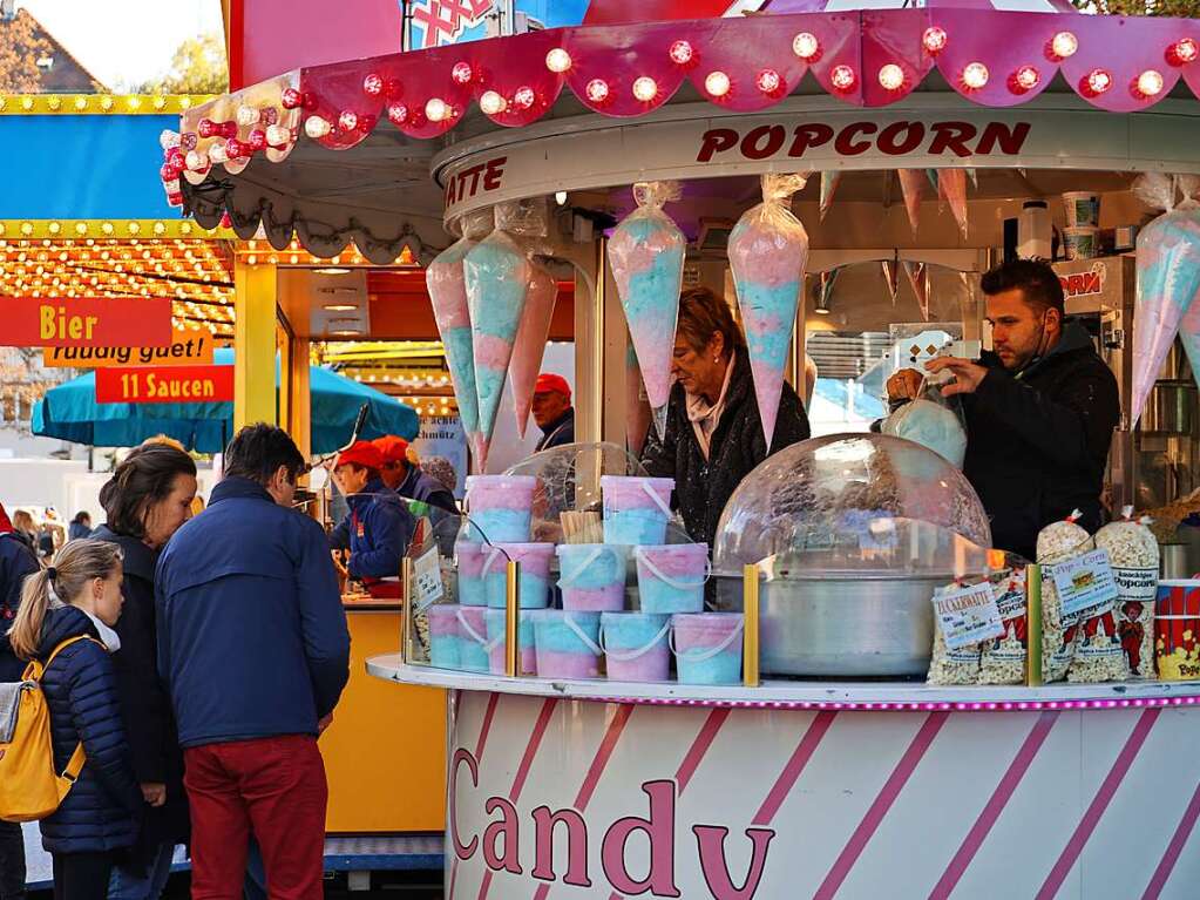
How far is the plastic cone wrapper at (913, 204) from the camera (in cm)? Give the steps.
Endpoints: (902, 168), (916, 233)
Real size ≈ 23.0 cm
Size in pixels = √((916 - 902)² + (233 - 168)²) = 66 px
Focal length ≈ 1720 px
Distance = focal length × real size / size in pixels = 1720 × 23.0 / 66 = 599.4 cm
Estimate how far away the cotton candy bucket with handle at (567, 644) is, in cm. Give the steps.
Endpoints: (533, 647), (600, 647)
Real size ≈ 18.4 cm
Size in pixels = 600 - 533 = 67 px
Distance = focal length × real size / size in pixels = 1720 × 18.4 / 67 = 472.4 cm
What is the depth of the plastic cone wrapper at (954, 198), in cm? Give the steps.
Endpoints: (957, 168), (963, 237)
Real size ≈ 22.6 cm
Size in pixels = √((963 - 957)² + (237 - 168)²) = 69 px
Distance = focal length × real size / size in pixels = 1720 × 22.6 / 69 = 563.4 cm
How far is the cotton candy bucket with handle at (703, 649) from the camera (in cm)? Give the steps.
Endpoints: (707, 612), (707, 686)
Real size ≈ 19.5 cm
Size in pixels = 686 - 612 = 74 px
Distance = focal length × real size / size in pixels = 1720 × 19.5 / 74 = 453.2 cm
